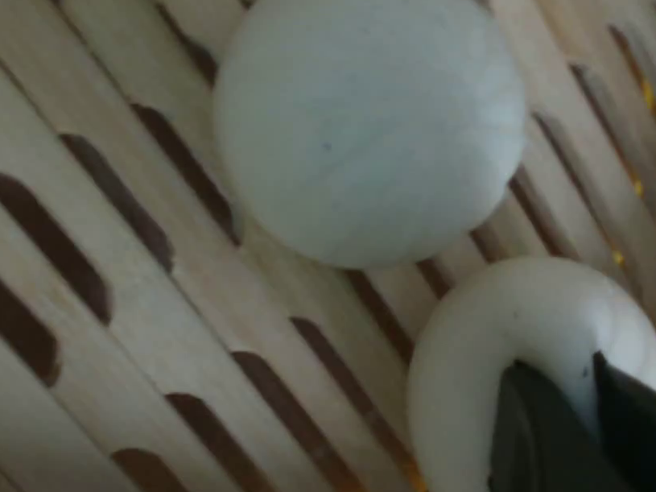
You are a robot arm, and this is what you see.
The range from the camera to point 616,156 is 0.169 m.
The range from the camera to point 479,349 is 0.126 m.
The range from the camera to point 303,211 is 0.123 m.
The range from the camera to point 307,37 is 0.120 m.
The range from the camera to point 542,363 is 0.116 m.
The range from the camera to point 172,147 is 0.127 m.
